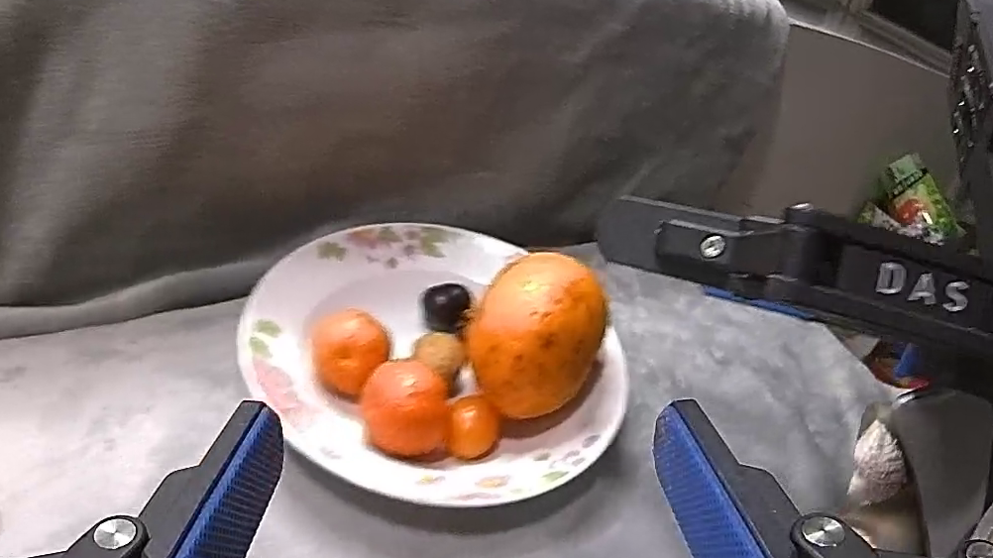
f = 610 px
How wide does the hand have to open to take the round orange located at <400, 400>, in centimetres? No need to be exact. 4 centimetres.
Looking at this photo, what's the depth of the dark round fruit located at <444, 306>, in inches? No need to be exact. 12 inches.
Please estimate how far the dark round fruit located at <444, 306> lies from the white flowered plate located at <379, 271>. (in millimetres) 44 millimetres.
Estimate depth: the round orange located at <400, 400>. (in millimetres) 233 millimetres.
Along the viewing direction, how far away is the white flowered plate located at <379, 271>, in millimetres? 327 millimetres.
